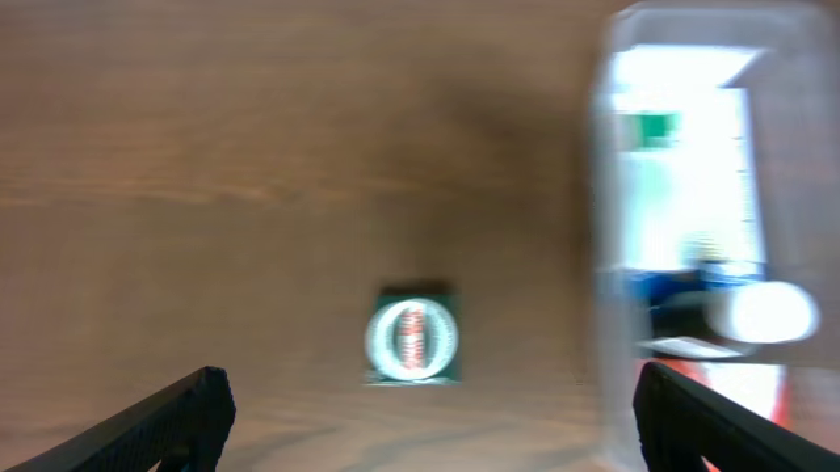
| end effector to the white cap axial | 4.1 inches |
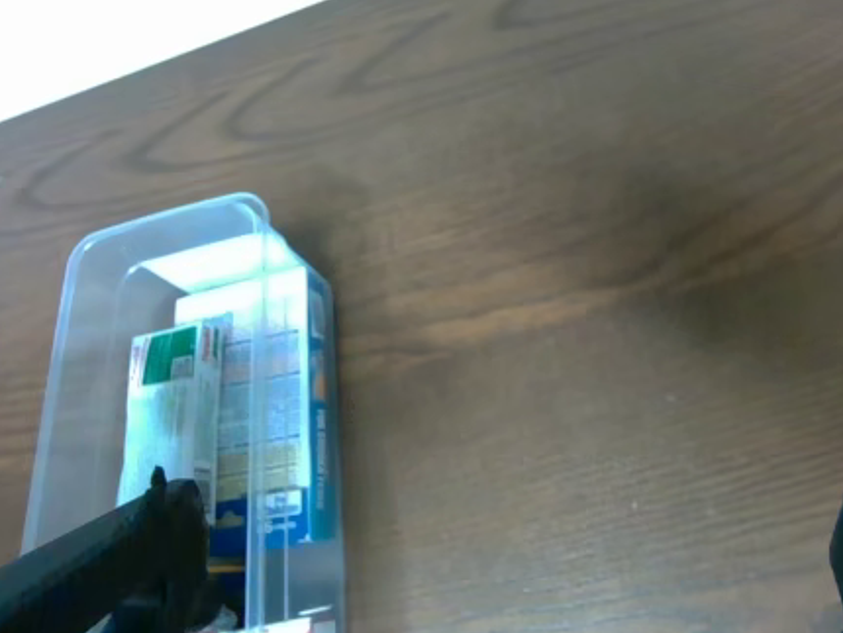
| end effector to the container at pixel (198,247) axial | 11.7 inches |
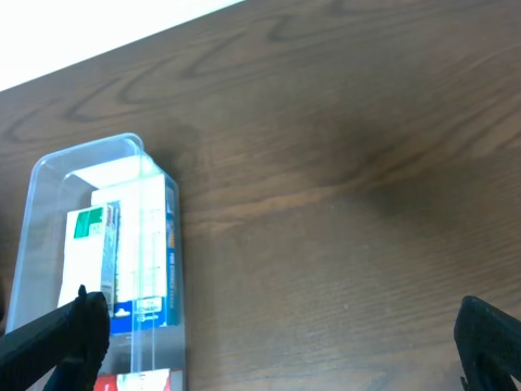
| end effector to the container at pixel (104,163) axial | 11.7 inches |
